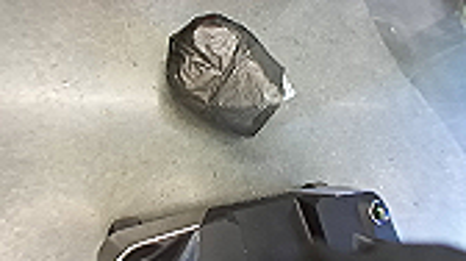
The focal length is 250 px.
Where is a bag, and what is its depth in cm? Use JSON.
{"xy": [226, 73], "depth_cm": 66.7}
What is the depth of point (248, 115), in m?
0.692
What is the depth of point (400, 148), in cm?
125.3
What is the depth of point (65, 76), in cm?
69.6
